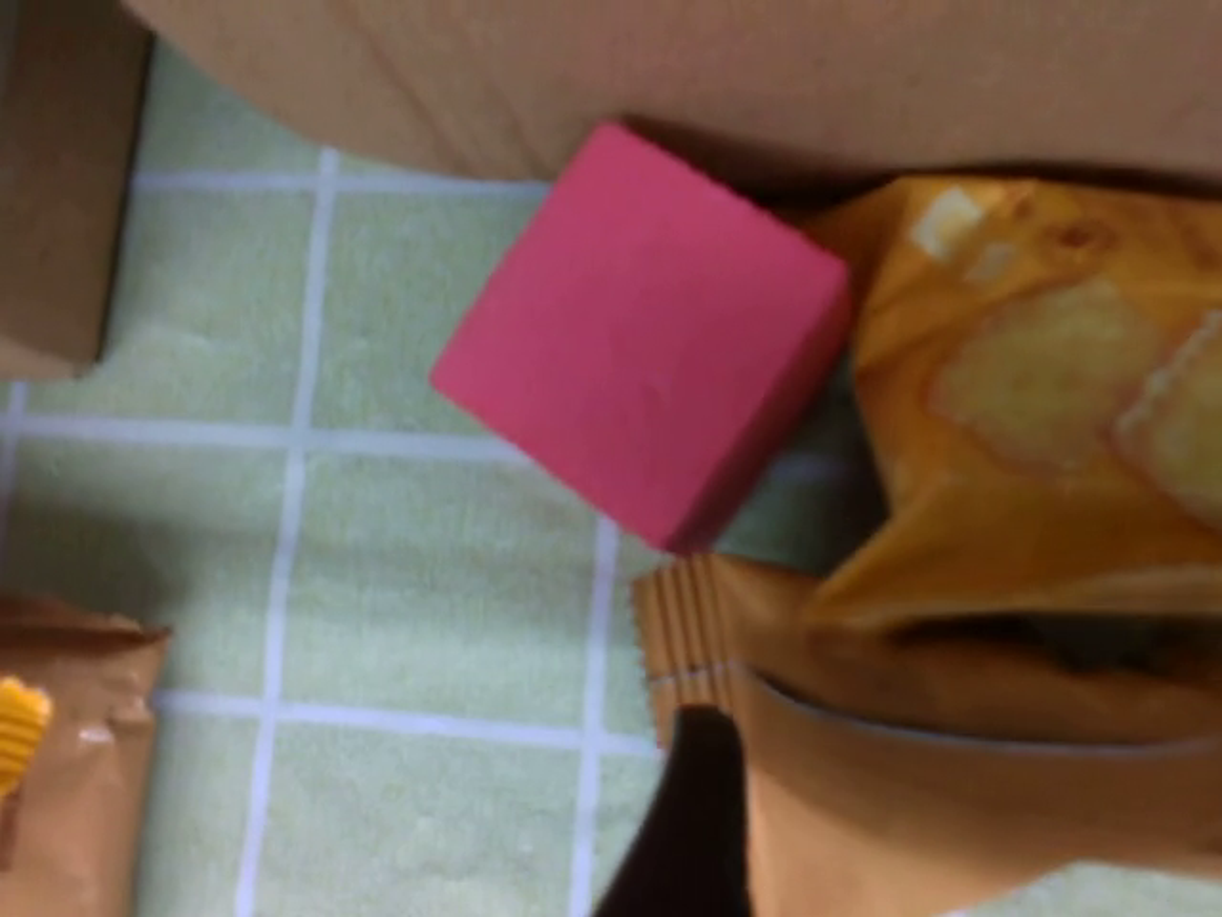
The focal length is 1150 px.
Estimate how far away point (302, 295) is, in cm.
18.9
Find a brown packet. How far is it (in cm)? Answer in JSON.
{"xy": [69, 822], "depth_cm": 16.4}
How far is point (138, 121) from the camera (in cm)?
19.7
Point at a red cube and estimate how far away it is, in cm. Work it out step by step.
Pixel: (652, 339)
Edges: (558, 478), (744, 198)
Size in the image = sqrt((744 - 558)**2 + (478 - 198)**2) = 336 px
Physical size ~ 4.1 cm
Depth = focal length * physical size / size in the image = 1150 * 4.1 / 336 = 14.0 cm
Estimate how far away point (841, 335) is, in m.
0.15
